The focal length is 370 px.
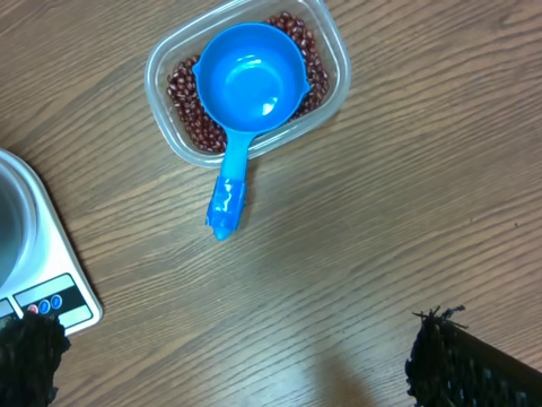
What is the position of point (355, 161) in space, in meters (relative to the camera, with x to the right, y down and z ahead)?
(0.082, -0.042, 0.371)

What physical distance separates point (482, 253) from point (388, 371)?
15.3 cm

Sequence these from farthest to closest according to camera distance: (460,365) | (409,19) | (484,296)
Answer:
(484,296)
(409,19)
(460,365)

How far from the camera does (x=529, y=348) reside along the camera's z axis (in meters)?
0.393

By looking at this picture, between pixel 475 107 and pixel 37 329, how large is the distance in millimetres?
402

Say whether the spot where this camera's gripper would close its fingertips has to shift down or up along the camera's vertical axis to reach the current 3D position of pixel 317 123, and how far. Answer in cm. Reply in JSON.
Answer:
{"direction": "up", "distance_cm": 9.9}

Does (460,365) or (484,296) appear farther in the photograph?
(484,296)

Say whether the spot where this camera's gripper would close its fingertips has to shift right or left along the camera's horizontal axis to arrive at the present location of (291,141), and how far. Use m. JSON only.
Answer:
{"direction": "right", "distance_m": 0.028}

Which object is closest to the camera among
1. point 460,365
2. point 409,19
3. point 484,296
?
point 460,365

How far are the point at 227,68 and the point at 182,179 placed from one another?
0.118 meters

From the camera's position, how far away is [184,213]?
37.0 centimetres

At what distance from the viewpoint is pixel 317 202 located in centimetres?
37.4

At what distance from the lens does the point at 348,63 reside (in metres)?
0.294

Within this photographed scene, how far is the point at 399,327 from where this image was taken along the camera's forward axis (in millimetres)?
388

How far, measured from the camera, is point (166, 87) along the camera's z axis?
11.91 inches

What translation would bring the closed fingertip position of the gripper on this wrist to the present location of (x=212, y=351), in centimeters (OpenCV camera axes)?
(-5.4, 12.2, 29.0)

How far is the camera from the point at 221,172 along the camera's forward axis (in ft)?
0.955

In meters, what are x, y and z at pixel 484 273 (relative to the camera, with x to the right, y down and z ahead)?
(0.213, 0.070, 0.385)

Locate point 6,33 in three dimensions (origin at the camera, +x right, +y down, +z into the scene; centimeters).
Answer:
(-27.0, -17.4, 34.8)

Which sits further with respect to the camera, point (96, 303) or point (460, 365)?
point (96, 303)

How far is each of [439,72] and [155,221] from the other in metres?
0.316

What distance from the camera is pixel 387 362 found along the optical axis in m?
0.391

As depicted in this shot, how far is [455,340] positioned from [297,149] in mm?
297

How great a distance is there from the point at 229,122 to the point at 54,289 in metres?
0.248

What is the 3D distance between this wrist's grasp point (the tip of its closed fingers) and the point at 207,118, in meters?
0.265

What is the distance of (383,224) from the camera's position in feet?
1.239

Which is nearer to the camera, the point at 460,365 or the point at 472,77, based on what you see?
the point at 460,365
